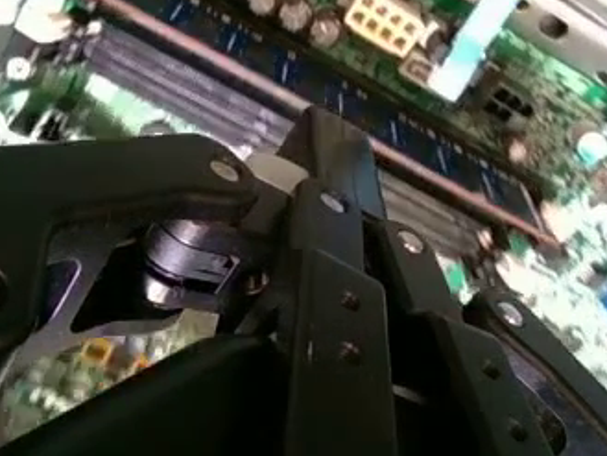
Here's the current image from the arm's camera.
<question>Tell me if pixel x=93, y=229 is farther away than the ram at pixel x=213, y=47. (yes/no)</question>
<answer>No.</answer>
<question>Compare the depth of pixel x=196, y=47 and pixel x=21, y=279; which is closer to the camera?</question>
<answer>Pixel x=21, y=279.</answer>
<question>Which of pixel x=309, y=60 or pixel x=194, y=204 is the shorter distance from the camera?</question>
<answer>Pixel x=194, y=204.</answer>
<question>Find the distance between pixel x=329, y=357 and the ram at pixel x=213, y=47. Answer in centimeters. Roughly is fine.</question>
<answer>11 centimetres.</answer>
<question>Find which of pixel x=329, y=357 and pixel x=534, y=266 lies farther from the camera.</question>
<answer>Pixel x=534, y=266.</answer>
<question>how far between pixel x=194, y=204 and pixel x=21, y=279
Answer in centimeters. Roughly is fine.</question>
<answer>4 centimetres.</answer>
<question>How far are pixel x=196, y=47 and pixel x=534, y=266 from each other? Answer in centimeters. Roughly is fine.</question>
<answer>13 centimetres.</answer>
